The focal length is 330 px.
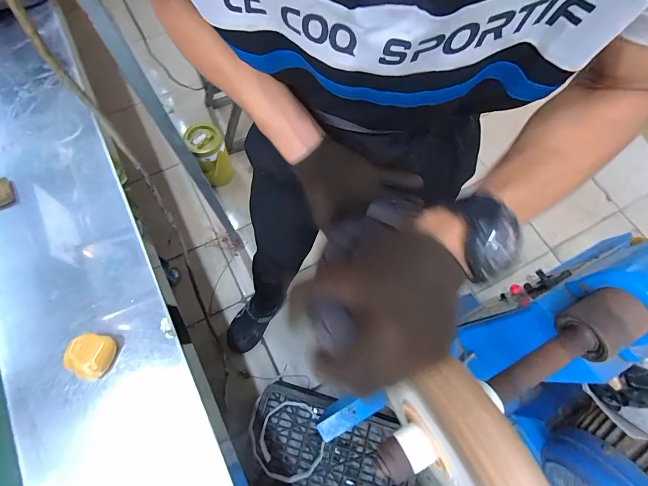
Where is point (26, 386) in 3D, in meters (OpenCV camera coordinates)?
(-0.400, 0.192, 0.447)

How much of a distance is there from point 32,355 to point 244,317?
2.367ft

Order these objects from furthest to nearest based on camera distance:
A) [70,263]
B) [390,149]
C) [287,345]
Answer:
[287,345] → [70,263] → [390,149]

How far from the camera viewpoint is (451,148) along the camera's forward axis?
43.6 cm

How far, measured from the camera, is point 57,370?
0.46 m

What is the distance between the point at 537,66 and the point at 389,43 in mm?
118

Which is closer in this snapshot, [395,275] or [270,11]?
[395,275]

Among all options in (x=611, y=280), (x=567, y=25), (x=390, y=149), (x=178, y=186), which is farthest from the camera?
(x=178, y=186)

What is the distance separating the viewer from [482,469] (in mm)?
297

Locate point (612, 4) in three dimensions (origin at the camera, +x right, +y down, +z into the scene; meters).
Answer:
(0.166, -0.137, 0.192)

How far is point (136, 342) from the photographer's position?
490mm

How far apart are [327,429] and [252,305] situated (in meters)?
0.51

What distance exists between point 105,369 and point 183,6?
1.518 feet

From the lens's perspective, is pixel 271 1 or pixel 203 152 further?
pixel 203 152

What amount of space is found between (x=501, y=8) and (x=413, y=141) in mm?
209

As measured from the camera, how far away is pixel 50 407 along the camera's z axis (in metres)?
0.46

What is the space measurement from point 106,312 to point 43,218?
21.7cm

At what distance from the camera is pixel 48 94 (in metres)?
0.64

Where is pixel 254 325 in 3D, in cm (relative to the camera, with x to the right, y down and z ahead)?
(-23.9, 28.6, 115.3)

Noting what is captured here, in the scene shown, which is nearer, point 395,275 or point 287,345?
point 395,275

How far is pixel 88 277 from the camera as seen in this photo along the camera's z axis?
0.53 meters

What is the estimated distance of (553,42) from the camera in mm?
226

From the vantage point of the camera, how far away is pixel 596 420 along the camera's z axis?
0.61 metres
